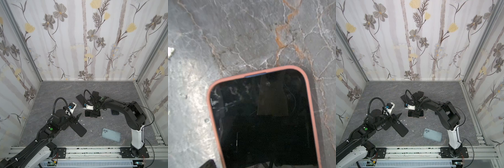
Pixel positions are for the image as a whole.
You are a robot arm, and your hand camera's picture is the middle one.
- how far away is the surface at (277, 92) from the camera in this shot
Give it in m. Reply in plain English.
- Roughly 0.098 meters from the viewpoint.
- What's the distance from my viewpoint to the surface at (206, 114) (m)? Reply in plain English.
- Around 0.117 meters.
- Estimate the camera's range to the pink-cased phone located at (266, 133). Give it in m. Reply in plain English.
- Around 0.102 meters.
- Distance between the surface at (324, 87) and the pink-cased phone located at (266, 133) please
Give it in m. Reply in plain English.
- ~0.058 meters
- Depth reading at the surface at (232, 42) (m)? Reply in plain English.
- I'd say 0.111 meters.
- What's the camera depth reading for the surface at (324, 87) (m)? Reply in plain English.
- Looks like 0.102 meters.
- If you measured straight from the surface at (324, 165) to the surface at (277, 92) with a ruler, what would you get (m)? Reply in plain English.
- It comes to 0.075 meters.
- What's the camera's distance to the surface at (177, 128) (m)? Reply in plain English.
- About 0.121 meters.
